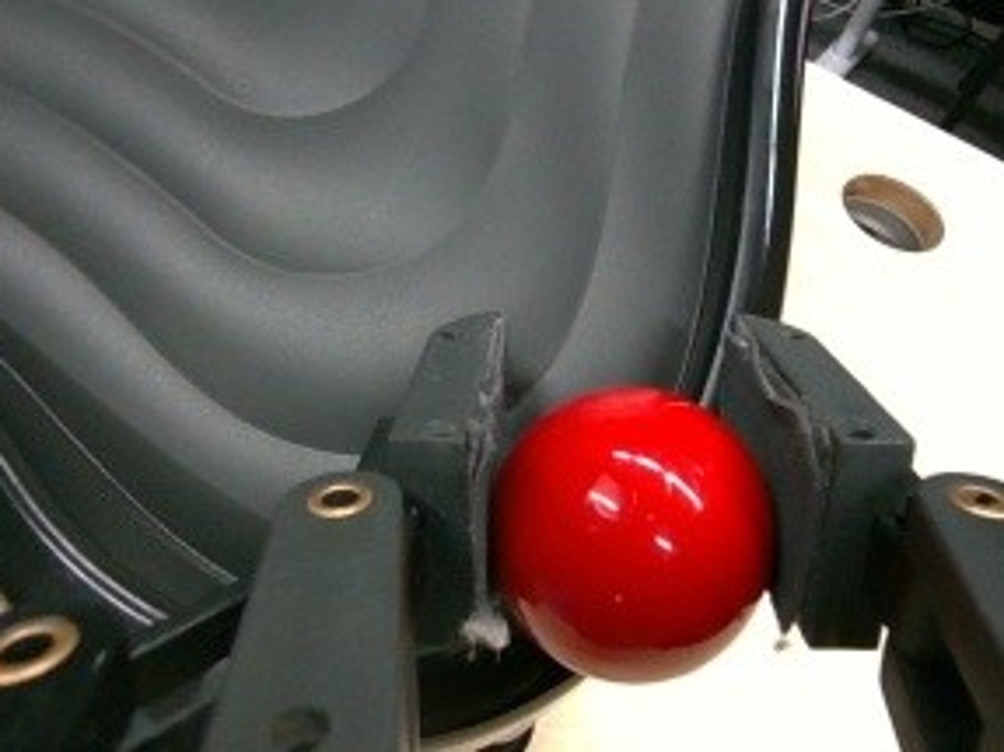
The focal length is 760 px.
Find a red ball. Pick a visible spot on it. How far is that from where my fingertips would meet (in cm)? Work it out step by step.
Where the fingertips would meet: pixel (608, 376), depth ≈ 11.2 cm
Red ball: pixel (627, 533), depth ≈ 8.1 cm
Forward = object depth - fingertip depth = 8.1 - 11.2 = -3.1 cm
Right of the fingertips ≈ 0.0 cm
Down from the fingertips ≈ 1.5 cm
Total distance = sqrt(forward^2 + right^2 + down^2) = sqrt((-3.1)^2 + 0.0^2 + 1.5^2) = 3.4 cm
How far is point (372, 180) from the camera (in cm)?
17.4
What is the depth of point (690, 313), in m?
0.15
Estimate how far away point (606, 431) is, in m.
0.09
